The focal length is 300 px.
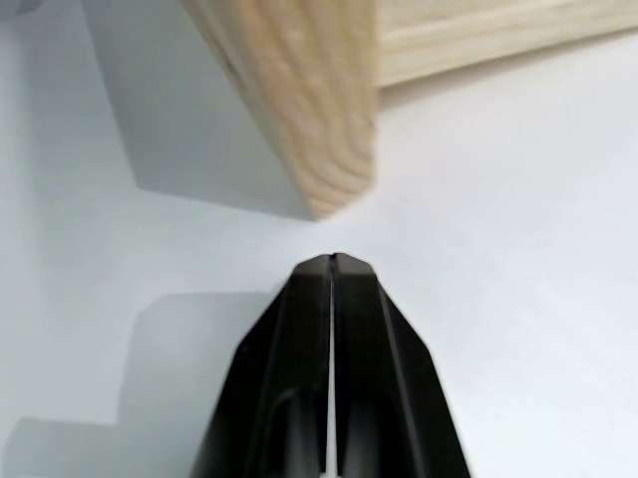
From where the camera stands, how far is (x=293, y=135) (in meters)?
0.080

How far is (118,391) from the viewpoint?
95 mm

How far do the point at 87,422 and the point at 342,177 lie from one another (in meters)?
0.111

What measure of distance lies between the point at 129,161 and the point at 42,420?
0.344 feet

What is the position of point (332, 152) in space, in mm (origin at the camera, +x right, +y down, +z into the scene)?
(2, -30, 92)

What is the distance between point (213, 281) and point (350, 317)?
6.3 cm

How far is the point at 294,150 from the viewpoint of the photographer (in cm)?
8.3

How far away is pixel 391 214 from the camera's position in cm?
12.0

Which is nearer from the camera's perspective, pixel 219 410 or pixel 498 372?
pixel 219 410

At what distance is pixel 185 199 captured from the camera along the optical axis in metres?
0.127

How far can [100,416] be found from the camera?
92mm

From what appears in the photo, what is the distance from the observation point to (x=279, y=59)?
0.204 ft

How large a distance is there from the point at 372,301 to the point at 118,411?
0.086 meters

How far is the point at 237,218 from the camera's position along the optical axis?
0.122 meters

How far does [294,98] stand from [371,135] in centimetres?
3.4

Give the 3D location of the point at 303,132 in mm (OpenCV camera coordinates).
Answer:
(-6, -32, 80)

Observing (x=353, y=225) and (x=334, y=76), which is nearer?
(x=334, y=76)

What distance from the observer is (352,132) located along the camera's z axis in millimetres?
89

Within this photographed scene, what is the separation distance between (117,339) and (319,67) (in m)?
0.105

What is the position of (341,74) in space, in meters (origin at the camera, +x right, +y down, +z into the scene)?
(0.004, -0.042, 0.071)
